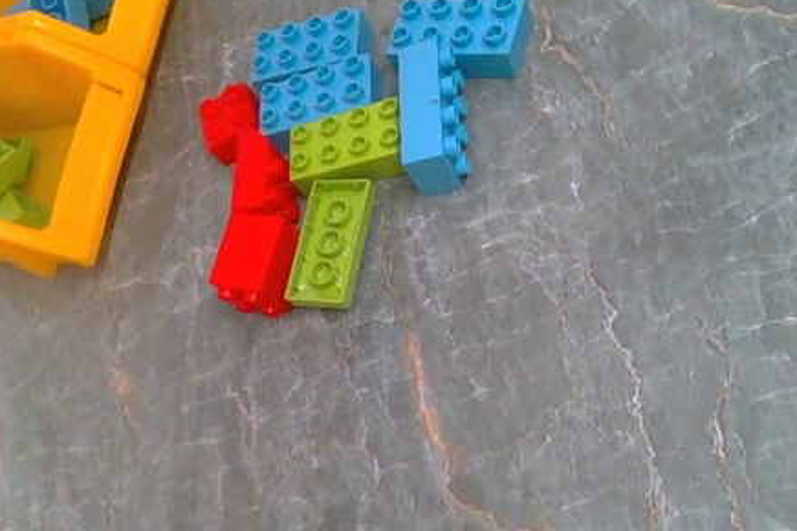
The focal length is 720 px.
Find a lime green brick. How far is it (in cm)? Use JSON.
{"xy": [332, 237], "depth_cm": 35.2}
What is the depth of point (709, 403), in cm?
26.8
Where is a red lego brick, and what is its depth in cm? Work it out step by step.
Pixel: (228, 114)
Edge pixels: (229, 86), (229, 163)
Apparent size = 163 - 86 = 77 px
True size ~ 4.1 cm
Distance = focal length * true size / apparent size = 720 * 4.1 / 77 = 38.3 cm
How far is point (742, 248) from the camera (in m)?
0.278
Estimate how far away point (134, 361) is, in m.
0.399
